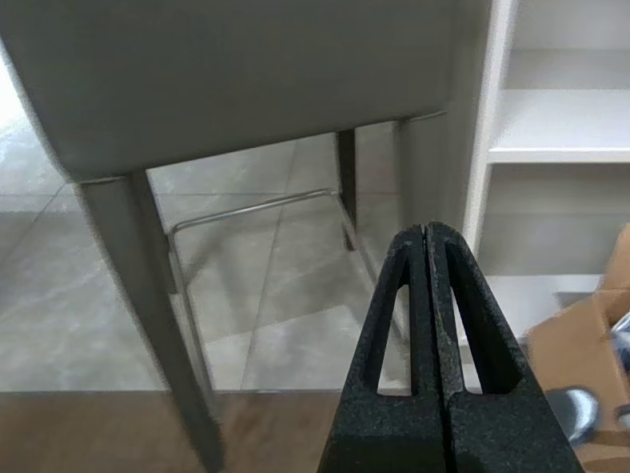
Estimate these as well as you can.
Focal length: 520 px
- What depth does the camera see pixel column 531, row 166 at (m)?
- Approximately 0.950 m.
- What's the distance to pixel column 531, row 298 from the camera position (m)?
- Close to 0.825 m.
- Taking depth into account, what's the distance between pixel column 24, row 362 and pixel column 527, row 176 (m)?
- Around 0.993 m, point to point.
- What's the distance from my viewpoint to pixel column 527, row 176 (m)?
- I'd estimate 0.963 m.
- What depth would a depth sensor at the camera report for pixel column 138, row 241 (m)?
- About 0.527 m from the camera.
